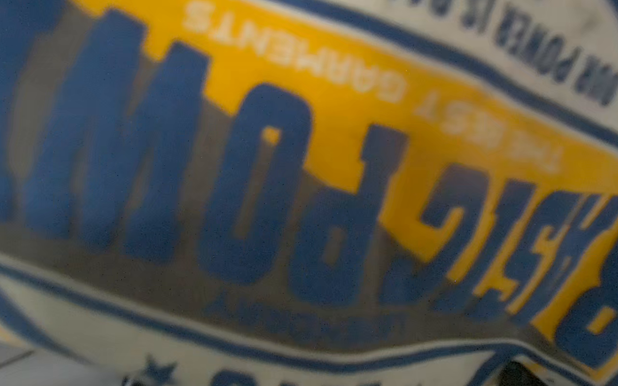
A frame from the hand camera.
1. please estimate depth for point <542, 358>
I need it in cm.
The scene depth at point <542, 358> is 9.1 centimeters.
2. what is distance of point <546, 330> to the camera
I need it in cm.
The camera is separated from point <546, 330> by 9.1 centimeters.
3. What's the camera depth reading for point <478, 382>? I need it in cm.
In camera coordinates, point <478, 382> has a depth of 8.7 centimeters.
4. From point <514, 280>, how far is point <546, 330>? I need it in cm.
Straight-line distance, point <514, 280> to point <546, 330>: 2.5 centimeters.
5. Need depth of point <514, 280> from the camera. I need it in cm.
The camera is separated from point <514, 280> by 8.2 centimeters.
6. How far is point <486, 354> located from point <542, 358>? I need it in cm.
The segment joining point <486, 354> and point <542, 358> has a length of 2.2 centimeters.
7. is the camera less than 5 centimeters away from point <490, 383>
nope
